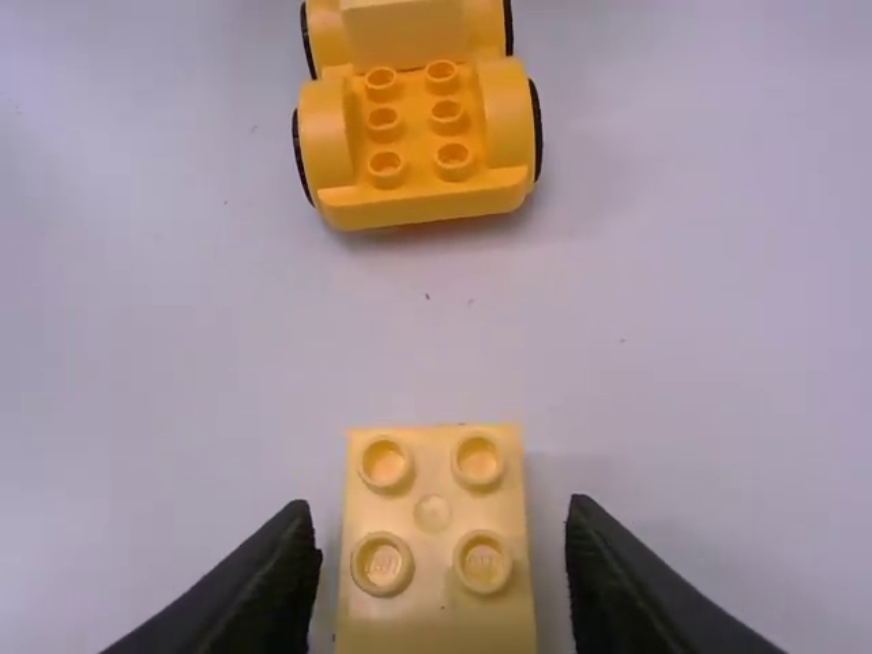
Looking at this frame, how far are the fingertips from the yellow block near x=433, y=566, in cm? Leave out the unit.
0.9
